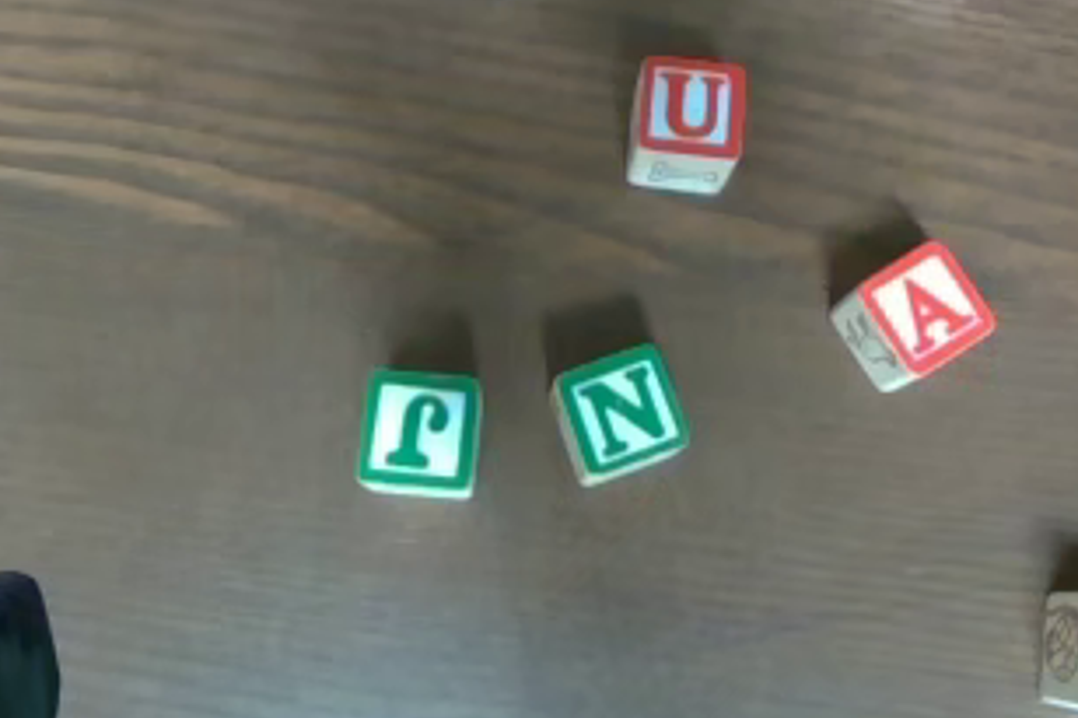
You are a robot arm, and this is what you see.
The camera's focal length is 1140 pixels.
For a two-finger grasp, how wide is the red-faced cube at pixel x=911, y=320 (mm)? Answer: 39 mm
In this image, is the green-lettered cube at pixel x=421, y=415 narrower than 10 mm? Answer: no
